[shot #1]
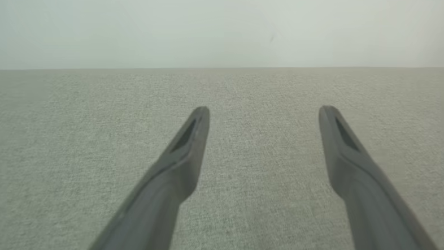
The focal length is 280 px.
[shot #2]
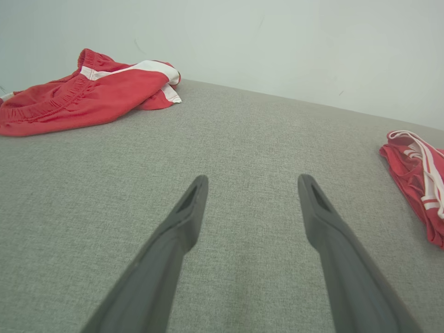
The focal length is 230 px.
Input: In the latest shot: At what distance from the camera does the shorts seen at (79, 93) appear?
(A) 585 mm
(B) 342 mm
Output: (B) 342 mm
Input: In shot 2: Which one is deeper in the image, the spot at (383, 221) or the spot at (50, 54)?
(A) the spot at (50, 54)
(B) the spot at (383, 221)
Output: (A) the spot at (50, 54)
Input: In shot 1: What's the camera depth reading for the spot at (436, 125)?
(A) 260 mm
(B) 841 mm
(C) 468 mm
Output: (A) 260 mm
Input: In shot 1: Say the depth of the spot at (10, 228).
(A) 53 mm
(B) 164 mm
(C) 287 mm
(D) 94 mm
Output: (B) 164 mm
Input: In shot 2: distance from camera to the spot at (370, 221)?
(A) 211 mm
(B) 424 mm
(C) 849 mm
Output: (A) 211 mm
